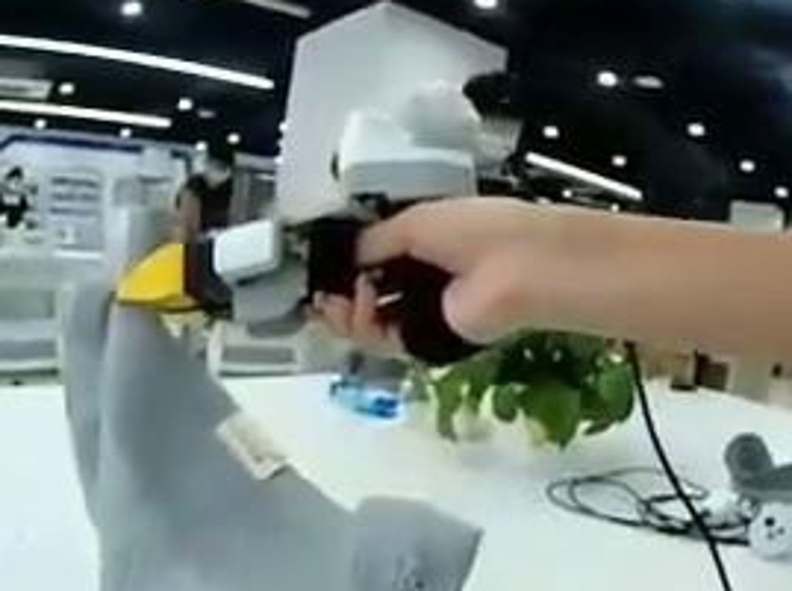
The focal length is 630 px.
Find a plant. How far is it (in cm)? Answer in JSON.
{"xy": [563, 383], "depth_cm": 89.5}
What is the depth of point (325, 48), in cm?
385.8
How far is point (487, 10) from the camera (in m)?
3.881
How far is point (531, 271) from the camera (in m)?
0.248
